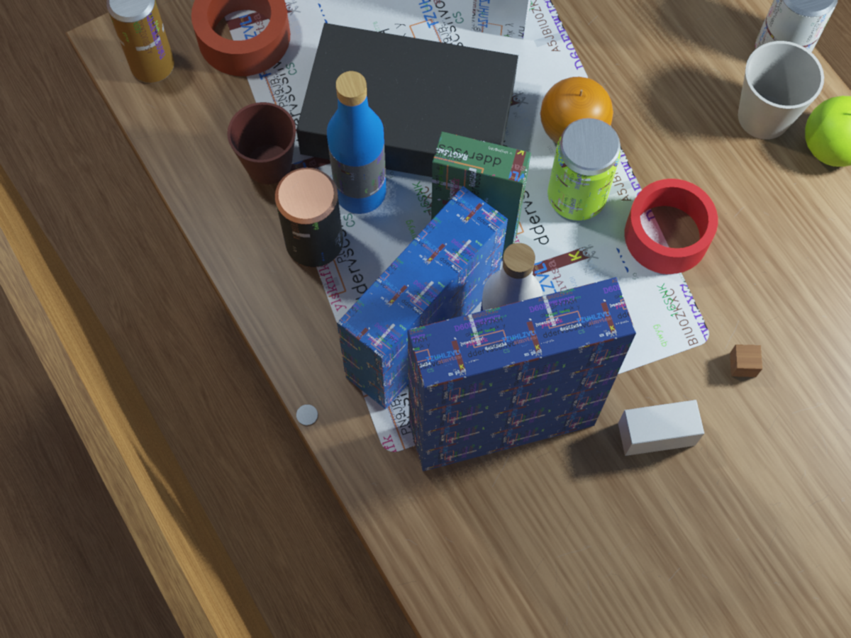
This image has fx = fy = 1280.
From the lens, the spot at x=486, y=92 is about 1.47 metres away.
From the lens, the box @ x=515, y=372 is about 1.13 metres away.
From the lens, the cup @ x=779, y=84 is about 1.51 metres away.
From the lens, the cube @ x=746, y=361 is about 1.39 metres away.
From the lens, the spot at x=13, y=1 is about 2.61 metres away.
From the lens, the spot at x=415, y=485 is about 1.36 metres away.
The photo places the spot at x=333, y=63 at a depth of 1.48 metres.
The z-distance from the camera to the spot at x=308, y=113 is 1.46 metres.
